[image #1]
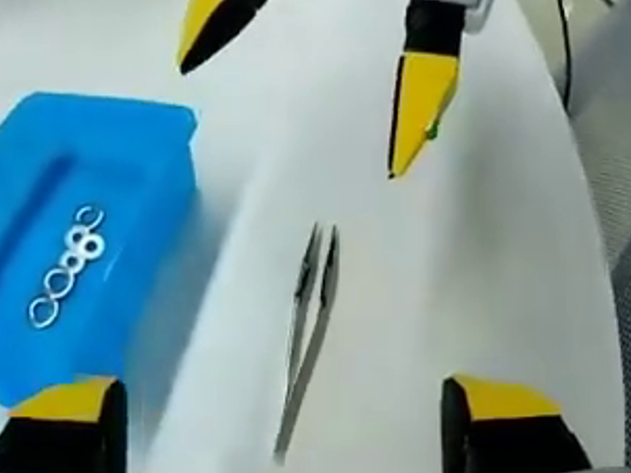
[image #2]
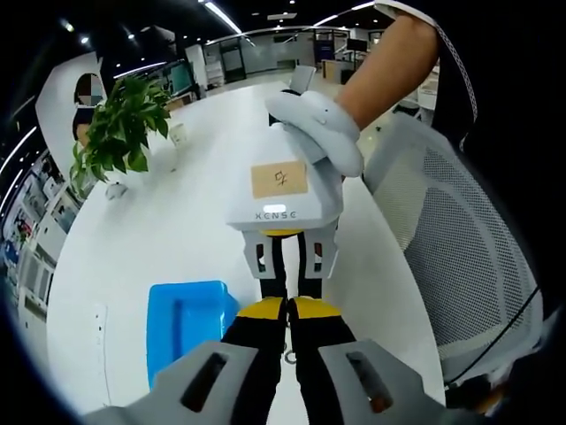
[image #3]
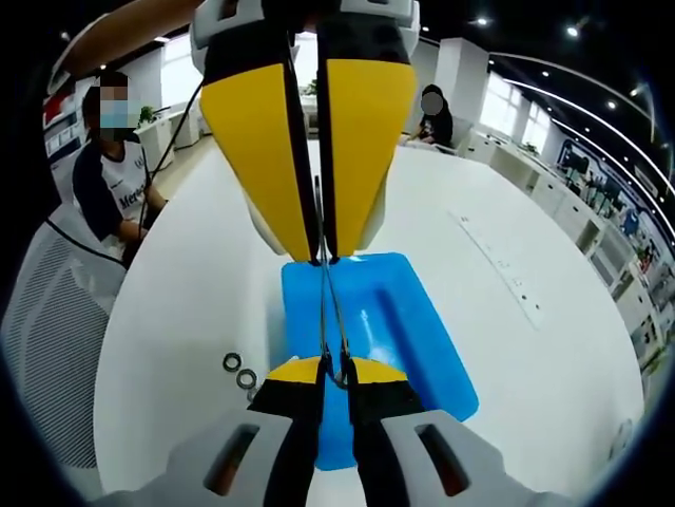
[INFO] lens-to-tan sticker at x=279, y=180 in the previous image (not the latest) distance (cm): 8.5
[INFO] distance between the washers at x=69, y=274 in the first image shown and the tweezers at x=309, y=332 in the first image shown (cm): 12.8
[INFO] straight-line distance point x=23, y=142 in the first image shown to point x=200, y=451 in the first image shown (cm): 20.3
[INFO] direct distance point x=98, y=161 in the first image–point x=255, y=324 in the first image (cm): 14.8
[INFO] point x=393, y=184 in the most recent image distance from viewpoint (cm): 46.7
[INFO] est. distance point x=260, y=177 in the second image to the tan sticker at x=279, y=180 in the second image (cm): 0.9
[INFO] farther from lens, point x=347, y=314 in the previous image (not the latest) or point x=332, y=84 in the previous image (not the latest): point x=332, y=84 in the previous image (not the latest)
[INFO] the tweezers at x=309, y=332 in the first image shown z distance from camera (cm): 20.5
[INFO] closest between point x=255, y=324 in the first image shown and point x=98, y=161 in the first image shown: point x=255, y=324 in the first image shown
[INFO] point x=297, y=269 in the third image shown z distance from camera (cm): 19.6
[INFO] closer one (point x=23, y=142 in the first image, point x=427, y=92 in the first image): point x=427, y=92 in the first image
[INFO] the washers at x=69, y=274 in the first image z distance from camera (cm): 20.7
